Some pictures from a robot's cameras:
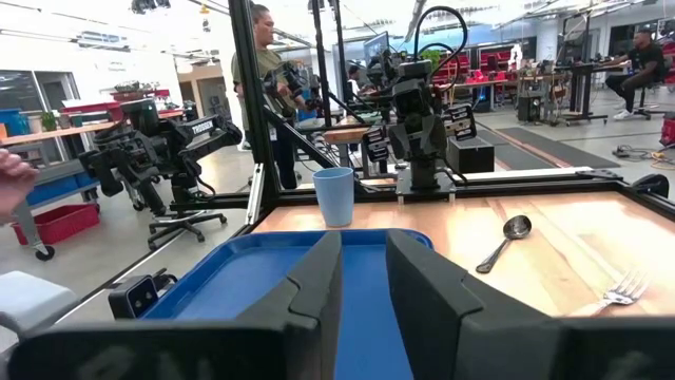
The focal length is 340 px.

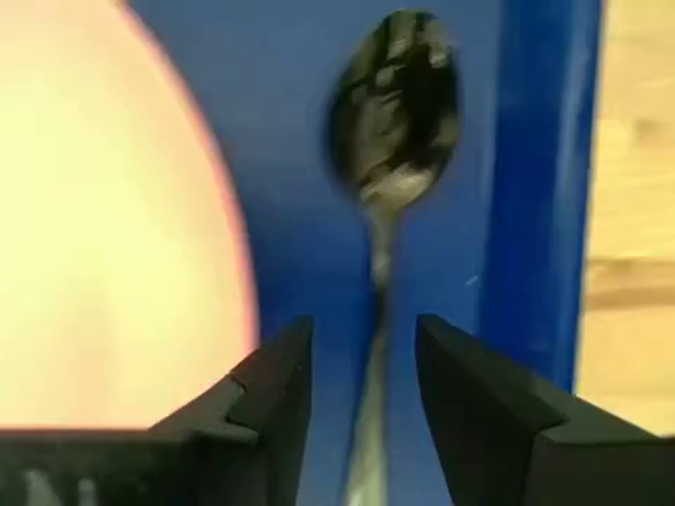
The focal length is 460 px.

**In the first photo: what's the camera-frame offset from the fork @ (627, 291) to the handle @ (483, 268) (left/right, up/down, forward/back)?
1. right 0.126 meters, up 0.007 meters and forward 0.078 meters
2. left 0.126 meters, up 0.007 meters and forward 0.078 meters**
2

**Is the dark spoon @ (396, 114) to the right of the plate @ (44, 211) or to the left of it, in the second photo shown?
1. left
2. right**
2

